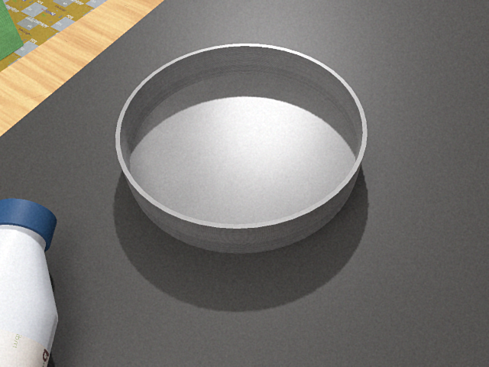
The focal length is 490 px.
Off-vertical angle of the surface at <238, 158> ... 90 degrees
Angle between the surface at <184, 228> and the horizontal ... 89 degrees
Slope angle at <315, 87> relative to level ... 86 degrees
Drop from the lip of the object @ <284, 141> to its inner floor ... 22 mm
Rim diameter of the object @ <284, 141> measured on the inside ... 133 mm
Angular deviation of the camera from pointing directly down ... 37 degrees
